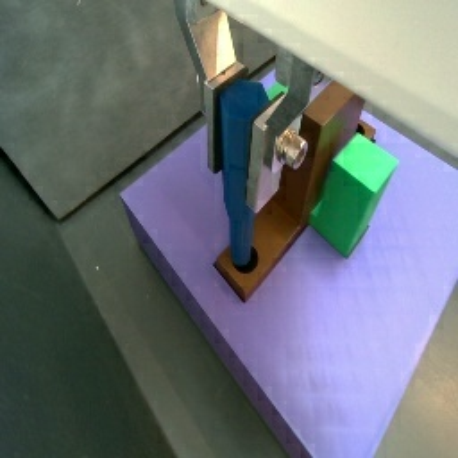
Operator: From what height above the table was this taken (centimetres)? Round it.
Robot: about 23 cm
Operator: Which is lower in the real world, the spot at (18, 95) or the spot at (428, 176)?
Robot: the spot at (428, 176)
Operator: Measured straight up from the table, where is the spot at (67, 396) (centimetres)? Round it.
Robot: about 7 cm
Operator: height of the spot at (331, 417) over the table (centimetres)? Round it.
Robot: about 5 cm
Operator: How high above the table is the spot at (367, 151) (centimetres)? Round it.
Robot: about 11 cm
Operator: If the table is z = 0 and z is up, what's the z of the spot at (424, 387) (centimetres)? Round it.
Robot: about 0 cm
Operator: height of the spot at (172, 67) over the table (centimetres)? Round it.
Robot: about 5 cm
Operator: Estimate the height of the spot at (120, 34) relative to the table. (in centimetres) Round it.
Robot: about 8 cm
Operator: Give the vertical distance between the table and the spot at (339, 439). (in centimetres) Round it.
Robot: about 5 cm
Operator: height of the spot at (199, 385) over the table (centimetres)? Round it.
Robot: about 0 cm
